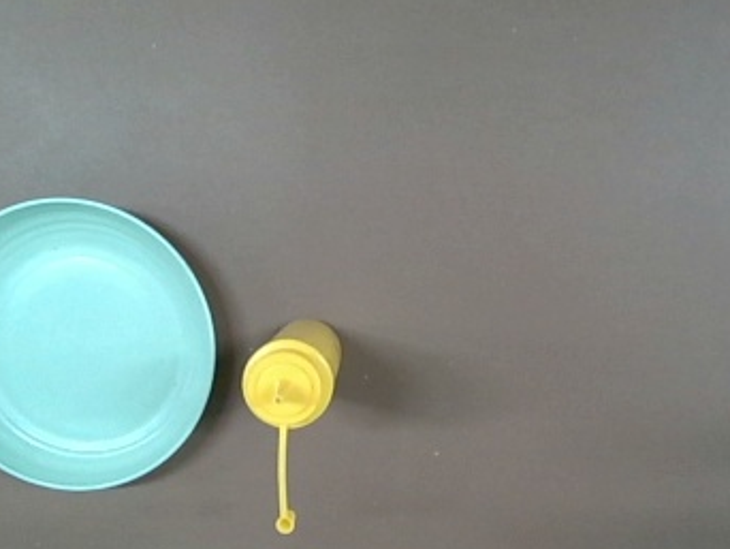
[request] Report the depth value at the point at 481,13.
[reply] 21.8 inches
[request] What depth does the camera see the point at 585,159 at?
[reply] 21.8 inches
[request] Depth estimate for the point at 583,82, please.
[reply] 21.7 inches
[request] From the point at 677,492, how far is the point at 481,13?
[reply] 13.9 inches
[request] Please tell me the depth of the point at 677,492 as seen from the camera.
[reply] 22.1 inches
[request] How far back from the lens is the point at 314,518?
[reply] 22.9 inches
[request] From this vantage point, how far off is the point at 321,77?
[reply] 22.1 inches
